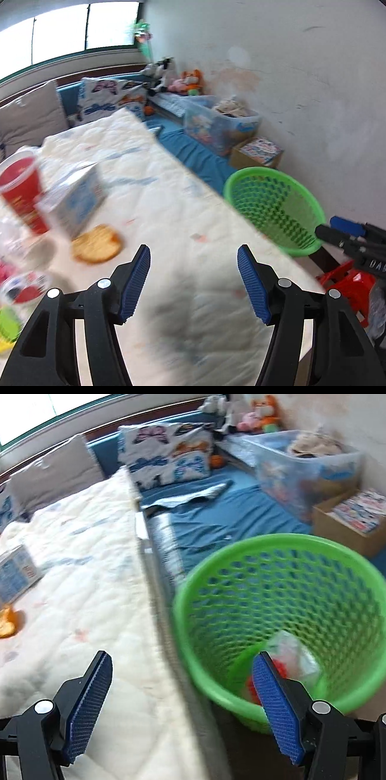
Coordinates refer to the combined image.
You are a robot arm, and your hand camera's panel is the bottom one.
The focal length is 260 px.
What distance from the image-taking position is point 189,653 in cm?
24.9

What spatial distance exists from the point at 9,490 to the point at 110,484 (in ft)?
4.46

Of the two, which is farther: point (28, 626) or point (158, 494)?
point (158, 494)

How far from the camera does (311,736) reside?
0.07 m

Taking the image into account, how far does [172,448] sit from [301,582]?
132.6 cm

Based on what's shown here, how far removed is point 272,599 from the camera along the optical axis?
0.42 meters

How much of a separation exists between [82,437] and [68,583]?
145.9 centimetres

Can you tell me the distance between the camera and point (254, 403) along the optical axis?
1123mm

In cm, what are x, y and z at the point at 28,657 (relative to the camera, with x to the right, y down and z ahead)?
(-18.9, 8.1, 24.3)

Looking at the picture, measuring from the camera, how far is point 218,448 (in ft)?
4.79

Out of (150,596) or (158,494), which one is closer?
(150,596)

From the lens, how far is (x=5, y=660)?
24.6 centimetres

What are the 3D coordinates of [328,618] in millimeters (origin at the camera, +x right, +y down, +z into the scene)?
(223, 51, 381)

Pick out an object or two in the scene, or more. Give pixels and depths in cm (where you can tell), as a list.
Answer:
- clear storage bin (305, 466)
- green mesh basket (288, 613)
- clear wrapper (292, 654)
- cardboard box (359, 521): 65.3 cm

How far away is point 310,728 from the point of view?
0.07 metres

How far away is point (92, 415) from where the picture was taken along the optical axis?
1.78 metres

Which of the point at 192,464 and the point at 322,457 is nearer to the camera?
the point at 322,457

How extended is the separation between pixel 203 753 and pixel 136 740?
0.05m
